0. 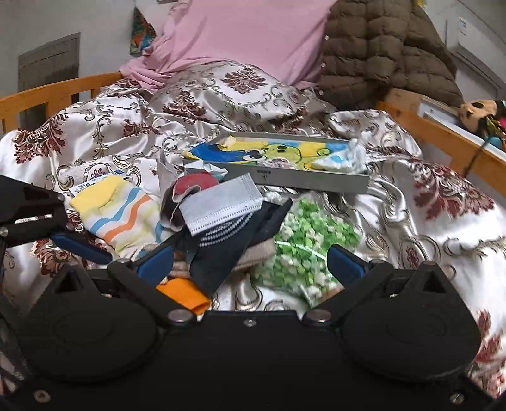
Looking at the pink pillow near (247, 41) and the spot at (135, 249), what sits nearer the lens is the spot at (135, 249).
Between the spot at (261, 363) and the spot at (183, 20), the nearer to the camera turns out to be the spot at (261, 363).
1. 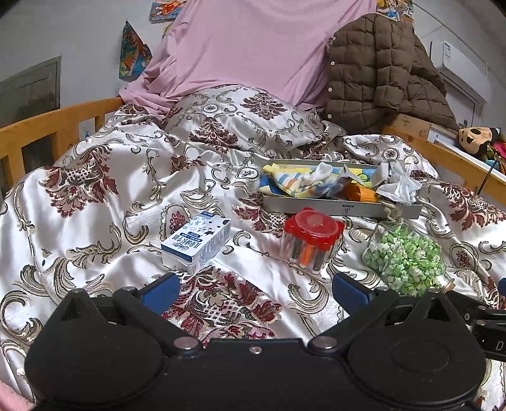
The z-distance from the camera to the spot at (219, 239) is 35.0 centimeters.
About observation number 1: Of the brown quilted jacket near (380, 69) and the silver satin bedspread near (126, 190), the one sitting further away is the brown quilted jacket.
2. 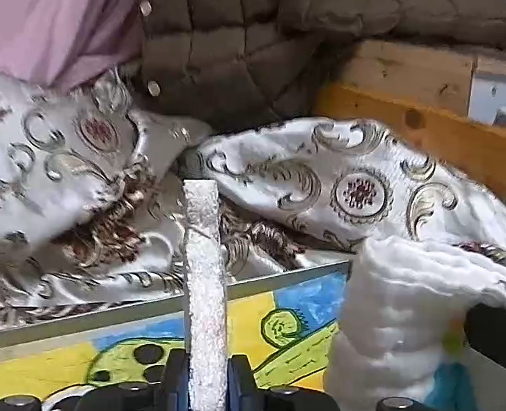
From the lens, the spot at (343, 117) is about 72.3 centimeters away.
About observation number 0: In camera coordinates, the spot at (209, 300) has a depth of 19.4 centimeters.
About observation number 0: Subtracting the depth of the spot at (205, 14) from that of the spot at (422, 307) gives -87.7 centimeters.
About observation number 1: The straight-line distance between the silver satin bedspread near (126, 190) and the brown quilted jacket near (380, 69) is 104.5 centimeters.
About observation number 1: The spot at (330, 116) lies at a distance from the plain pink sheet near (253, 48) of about 56.4 centimeters.
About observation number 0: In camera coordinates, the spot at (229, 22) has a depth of 98.1 centimeters.
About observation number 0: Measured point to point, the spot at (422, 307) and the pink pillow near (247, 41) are 137.1 centimeters apart.
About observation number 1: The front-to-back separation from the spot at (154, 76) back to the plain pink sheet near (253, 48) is 19.3 centimeters.
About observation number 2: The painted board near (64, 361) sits 39.2 centimeters from the camera.
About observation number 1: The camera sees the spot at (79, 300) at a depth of 7.3 centimeters.
